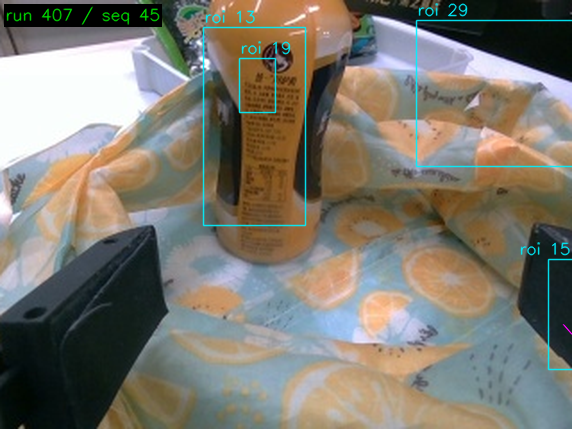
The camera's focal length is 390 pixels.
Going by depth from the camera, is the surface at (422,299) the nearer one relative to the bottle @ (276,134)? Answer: No
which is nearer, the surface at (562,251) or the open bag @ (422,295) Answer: surface at (562,251)
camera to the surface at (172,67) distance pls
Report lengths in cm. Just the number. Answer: 35.0
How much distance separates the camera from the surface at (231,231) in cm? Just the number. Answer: 20.9
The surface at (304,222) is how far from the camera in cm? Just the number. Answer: 20.6
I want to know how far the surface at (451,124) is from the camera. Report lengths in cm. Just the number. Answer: 20.9
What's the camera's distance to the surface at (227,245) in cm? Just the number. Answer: 21.6
